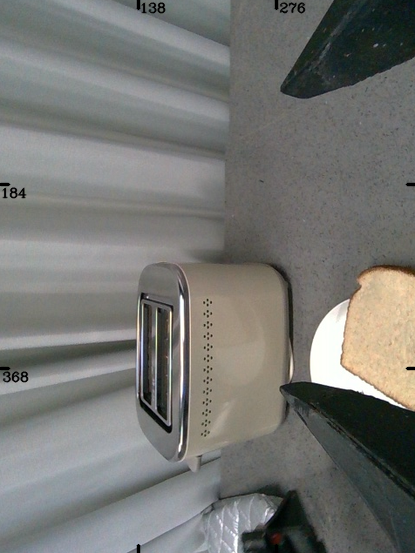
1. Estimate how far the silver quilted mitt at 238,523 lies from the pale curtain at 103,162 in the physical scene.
Approximately 24.5 in
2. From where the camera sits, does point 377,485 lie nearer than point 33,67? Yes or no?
Yes
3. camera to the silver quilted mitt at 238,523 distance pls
Approximately 22.1 in
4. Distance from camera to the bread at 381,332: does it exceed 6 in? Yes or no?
Yes
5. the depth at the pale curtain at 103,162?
Approximately 21.6 in
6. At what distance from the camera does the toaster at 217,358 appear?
Approximately 16.7 in
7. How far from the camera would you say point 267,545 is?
Approximately 12.0 in
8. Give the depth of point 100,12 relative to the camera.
Approximately 20.7 in
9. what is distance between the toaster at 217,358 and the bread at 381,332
Approximately 7.4 in
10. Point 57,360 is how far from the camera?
Approximately 21.5 in
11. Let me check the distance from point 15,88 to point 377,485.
Approximately 24.5 in
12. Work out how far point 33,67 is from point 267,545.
Approximately 25.0 in
